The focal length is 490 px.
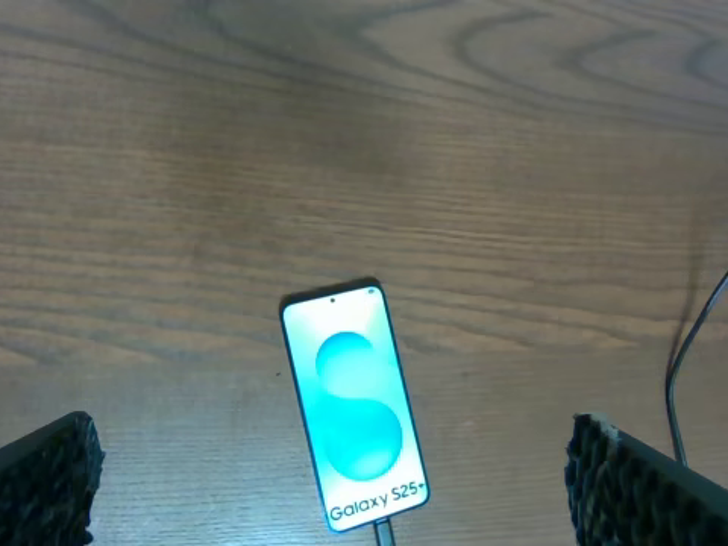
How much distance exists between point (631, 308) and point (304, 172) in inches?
11.51

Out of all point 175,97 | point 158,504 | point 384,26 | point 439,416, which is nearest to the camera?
point 158,504

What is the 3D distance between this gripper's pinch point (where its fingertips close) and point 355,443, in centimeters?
25.1

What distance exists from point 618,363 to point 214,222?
336 mm

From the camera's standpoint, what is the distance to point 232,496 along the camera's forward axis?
31.5 cm

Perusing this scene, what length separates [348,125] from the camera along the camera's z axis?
368mm

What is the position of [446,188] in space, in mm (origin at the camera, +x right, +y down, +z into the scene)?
(63, -65, 384)

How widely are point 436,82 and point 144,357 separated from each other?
296 mm

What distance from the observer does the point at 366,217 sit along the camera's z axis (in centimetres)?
36.3

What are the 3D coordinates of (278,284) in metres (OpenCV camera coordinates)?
(-0.060, 0.008, 0.339)

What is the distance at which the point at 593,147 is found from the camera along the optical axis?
1.403 feet

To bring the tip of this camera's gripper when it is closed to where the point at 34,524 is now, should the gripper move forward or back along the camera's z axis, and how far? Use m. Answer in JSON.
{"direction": "back", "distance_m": 0.018}

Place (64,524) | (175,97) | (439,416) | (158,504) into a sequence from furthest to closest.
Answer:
(439,416) → (175,97) → (158,504) → (64,524)

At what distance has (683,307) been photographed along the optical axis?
0.434 m

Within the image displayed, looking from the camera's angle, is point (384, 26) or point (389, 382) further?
point (384, 26)

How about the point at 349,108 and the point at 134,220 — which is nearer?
the point at 134,220

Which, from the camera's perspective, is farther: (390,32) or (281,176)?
(390,32)

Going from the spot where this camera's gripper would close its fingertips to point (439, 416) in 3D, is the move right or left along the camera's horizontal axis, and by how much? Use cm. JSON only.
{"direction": "right", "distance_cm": 5.9}

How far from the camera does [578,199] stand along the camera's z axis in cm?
41.7

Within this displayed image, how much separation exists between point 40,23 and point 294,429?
0.320 m

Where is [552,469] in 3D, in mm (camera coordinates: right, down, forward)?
(144, 150, 381)

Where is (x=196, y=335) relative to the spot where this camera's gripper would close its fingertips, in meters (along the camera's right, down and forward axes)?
(-0.106, 0.008, 0.226)

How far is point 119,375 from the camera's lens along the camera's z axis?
0.305 meters

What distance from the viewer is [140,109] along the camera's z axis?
1.072ft

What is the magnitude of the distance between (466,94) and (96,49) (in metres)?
0.274

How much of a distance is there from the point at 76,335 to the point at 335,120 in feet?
0.755

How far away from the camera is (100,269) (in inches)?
12.17
